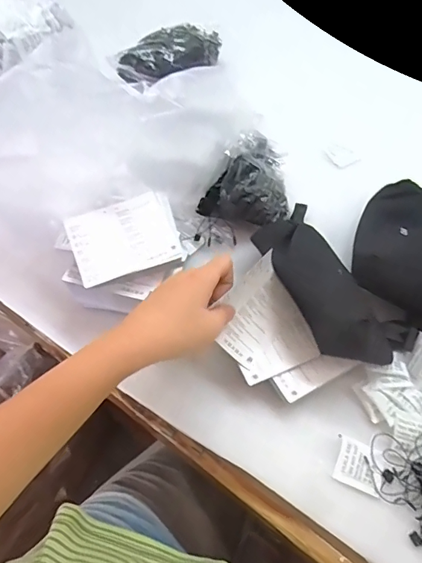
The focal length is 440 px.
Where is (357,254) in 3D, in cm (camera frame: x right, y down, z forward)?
(16.1, -3.0, 48.5)

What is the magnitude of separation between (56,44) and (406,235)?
509mm

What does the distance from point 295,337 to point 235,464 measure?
132 mm

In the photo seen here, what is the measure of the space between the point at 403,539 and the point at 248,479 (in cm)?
13.5

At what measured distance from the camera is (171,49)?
0.646 metres

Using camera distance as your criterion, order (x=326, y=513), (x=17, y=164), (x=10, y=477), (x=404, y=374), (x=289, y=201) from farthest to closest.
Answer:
(x=289, y=201)
(x=17, y=164)
(x=404, y=374)
(x=326, y=513)
(x=10, y=477)

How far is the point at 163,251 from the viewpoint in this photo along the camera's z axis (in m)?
0.446

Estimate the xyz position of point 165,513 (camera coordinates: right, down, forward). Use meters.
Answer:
(-0.047, 0.241, 0.462)

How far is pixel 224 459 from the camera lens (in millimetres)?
406

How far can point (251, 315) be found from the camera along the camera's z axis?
434 millimetres

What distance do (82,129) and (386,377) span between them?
0.399 meters

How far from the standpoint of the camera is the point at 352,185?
58.4 centimetres

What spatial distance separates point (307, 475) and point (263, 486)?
0.040m

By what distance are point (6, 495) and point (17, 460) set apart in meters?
0.028

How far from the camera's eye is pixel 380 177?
594 millimetres

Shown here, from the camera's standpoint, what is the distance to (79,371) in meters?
0.323

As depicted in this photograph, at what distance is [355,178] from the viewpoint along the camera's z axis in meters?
0.589

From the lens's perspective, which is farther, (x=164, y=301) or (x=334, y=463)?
(x=334, y=463)

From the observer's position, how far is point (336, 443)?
40.6 centimetres

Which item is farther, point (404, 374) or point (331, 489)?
point (404, 374)

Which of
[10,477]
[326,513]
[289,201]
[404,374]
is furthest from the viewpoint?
[289,201]

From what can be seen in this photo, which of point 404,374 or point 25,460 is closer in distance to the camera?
point 25,460

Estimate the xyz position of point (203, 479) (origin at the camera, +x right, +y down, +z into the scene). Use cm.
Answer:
(-0.9, 24.2, 54.1)
